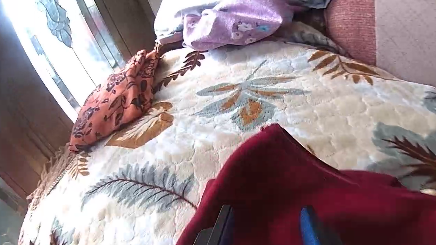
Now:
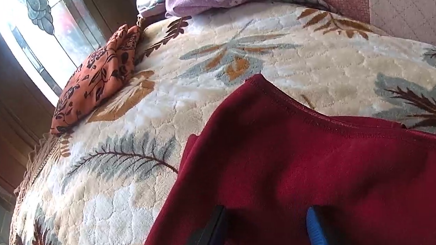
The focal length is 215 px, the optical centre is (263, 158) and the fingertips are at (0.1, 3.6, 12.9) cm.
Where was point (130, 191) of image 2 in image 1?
[152, 219]
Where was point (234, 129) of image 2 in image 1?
[248, 175]
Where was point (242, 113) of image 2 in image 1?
[255, 161]
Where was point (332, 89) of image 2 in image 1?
[334, 139]
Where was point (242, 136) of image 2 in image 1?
[255, 182]
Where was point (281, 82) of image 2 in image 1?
[290, 130]
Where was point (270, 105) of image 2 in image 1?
[282, 155]
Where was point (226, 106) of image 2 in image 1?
[241, 153]
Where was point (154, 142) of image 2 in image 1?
[174, 177]
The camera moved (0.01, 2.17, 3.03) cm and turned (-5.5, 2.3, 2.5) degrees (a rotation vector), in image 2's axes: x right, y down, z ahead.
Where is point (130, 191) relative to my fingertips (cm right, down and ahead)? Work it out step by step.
Same point in image 1: (152, 219)
Lens distortion: too large to triangulate
Depth by eye ≈ 17.8 cm
Right of the camera ≈ -12.9 cm
Down from the camera ≈ 3.2 cm
From the fingertips = (right, down, depth) − fingertips = (-12.9, 3.2, 17.8) − (0.1, 3.6, 12.9) = (-13.0, -0.4, 4.9) cm
Would closing now pinch that exact spot? no
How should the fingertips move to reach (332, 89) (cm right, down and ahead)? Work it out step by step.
Same point in image 1: (334, 139)
Lens distortion: too large to triangulate
Depth by eye ≈ 19.1 cm
Right of the camera ≈ 6.5 cm
Down from the camera ≈ -6.6 cm
From the fingertips = (right, down, depth) − fingertips = (6.5, -6.6, 19.1) − (0.1, 3.6, 12.9) = (6.4, -10.2, 6.2) cm
Would closing now pinch that exact spot? no
